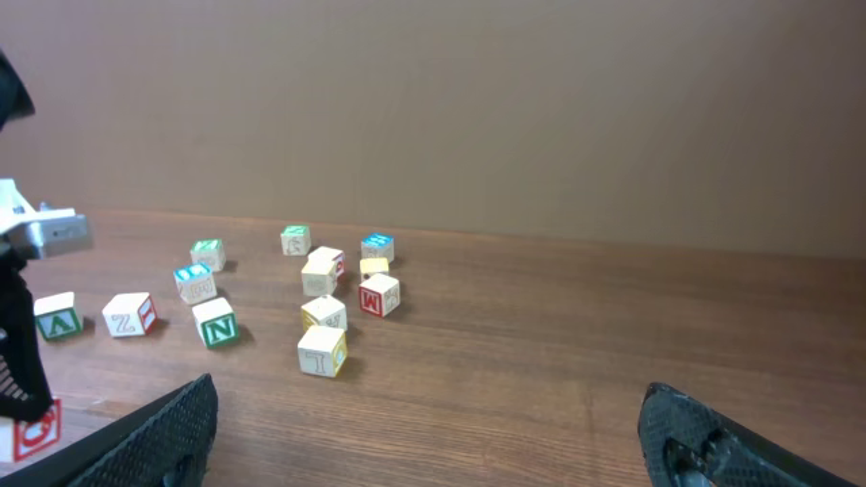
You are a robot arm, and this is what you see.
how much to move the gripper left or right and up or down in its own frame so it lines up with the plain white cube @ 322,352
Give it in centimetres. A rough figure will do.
left by 9cm / down by 16cm
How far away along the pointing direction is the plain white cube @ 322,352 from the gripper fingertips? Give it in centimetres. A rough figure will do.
22cm
